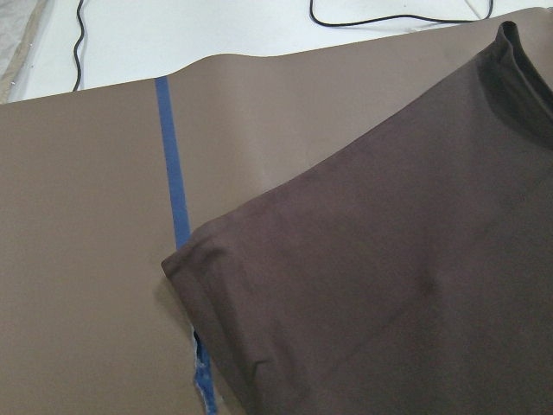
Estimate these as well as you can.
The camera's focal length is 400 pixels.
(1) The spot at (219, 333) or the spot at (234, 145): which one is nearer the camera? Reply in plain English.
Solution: It's the spot at (219, 333).
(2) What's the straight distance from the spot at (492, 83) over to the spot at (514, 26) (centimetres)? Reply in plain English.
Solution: ~8.6 centimetres
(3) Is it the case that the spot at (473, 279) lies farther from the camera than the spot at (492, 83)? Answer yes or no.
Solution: No.
